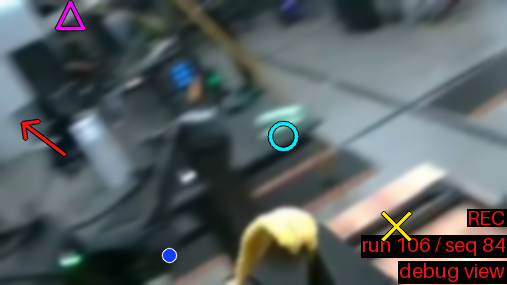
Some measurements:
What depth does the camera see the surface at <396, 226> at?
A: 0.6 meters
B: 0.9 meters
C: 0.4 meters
B: 0.9 meters
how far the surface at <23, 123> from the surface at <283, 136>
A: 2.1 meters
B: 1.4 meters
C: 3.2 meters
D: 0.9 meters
C: 3.2 meters
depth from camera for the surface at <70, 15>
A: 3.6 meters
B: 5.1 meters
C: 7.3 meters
A: 3.6 meters
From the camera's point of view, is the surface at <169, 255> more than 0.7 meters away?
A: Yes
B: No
B: No
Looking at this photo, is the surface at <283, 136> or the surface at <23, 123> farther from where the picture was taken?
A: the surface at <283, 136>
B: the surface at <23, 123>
B: the surface at <23, 123>
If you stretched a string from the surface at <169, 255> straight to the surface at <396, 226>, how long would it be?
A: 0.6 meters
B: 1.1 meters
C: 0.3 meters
A: 0.6 meters
